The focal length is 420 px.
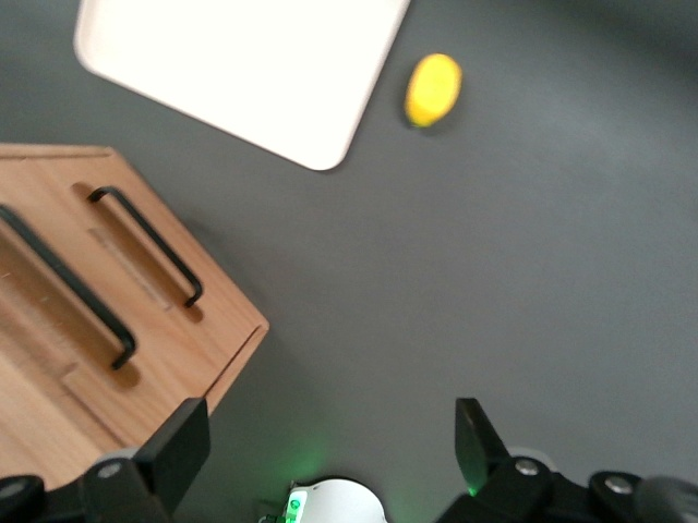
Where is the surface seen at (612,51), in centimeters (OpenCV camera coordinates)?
(31.0, -25.3, 50.0)

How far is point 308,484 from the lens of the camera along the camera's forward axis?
2.336 feet

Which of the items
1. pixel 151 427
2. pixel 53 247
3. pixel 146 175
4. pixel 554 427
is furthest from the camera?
pixel 554 427

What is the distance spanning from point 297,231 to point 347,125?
6.29 inches

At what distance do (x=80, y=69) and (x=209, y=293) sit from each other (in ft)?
1.153

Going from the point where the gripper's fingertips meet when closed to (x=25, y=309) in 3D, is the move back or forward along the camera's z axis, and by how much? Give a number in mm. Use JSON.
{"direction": "forward", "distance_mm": 172}

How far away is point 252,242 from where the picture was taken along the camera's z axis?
60.5 cm

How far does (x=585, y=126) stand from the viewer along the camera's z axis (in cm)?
52.4

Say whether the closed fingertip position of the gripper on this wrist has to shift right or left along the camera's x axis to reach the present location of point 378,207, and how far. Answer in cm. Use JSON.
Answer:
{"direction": "right", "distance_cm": 4.4}

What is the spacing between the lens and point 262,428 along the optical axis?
2.264 feet

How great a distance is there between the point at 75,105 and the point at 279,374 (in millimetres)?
484

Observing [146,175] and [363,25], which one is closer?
[363,25]

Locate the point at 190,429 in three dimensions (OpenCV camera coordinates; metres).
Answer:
(-0.050, 0.052, 0.128)

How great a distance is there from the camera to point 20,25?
0.554 m

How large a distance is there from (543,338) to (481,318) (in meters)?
0.095

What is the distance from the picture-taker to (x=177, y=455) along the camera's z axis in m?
0.120

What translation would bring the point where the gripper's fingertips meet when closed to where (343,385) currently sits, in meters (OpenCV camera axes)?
(-0.008, 0.139, 0.499)

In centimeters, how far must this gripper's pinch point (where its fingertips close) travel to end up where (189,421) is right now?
4.9

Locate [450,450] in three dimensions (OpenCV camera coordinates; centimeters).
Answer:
(15.5, 30.2, 66.9)

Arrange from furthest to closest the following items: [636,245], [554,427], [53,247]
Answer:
[554,427], [636,245], [53,247]

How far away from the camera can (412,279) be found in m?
0.598

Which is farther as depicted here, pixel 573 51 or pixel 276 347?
pixel 276 347

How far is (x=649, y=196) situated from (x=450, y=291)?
0.282m

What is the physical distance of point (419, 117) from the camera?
506mm

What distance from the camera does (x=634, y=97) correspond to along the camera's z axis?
20.09 inches

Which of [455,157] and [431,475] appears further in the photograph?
[431,475]

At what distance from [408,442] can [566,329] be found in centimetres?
30.0
